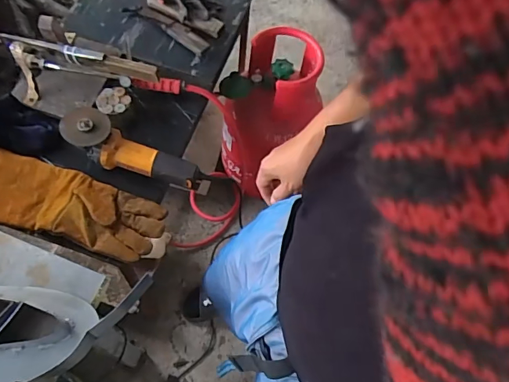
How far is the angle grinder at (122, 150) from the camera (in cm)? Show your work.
Endpoints: (63, 116), (191, 189)
Real size ≈ 30.5 cm
Apparent size = √((191 - 63)² + (189 - 116)²) = 147 px
Focal length ≈ 440 px
Depth = focal length × real size / apparent size = 440 × 30.5 / 147 = 91.3 cm
